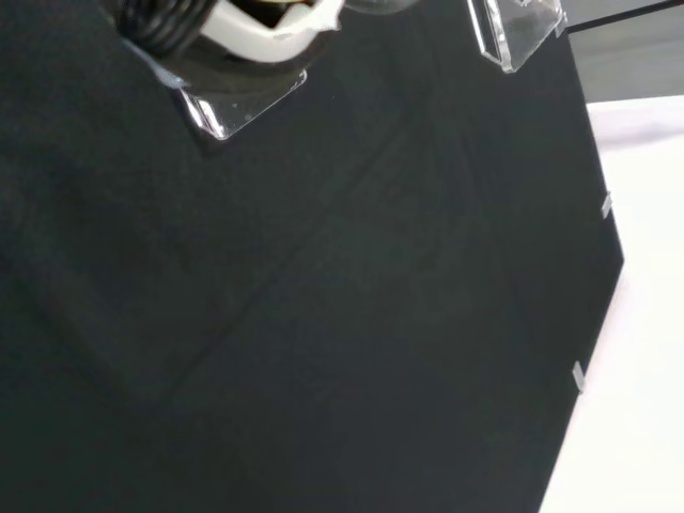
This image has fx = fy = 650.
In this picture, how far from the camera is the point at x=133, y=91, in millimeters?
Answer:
around 345mm
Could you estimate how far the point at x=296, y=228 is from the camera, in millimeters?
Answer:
around 441mm
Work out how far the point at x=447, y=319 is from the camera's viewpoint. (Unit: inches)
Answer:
around 23.5in
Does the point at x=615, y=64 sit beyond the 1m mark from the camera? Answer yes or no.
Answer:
yes
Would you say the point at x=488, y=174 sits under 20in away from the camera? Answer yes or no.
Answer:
no
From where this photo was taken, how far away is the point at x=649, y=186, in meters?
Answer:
around 1.101m
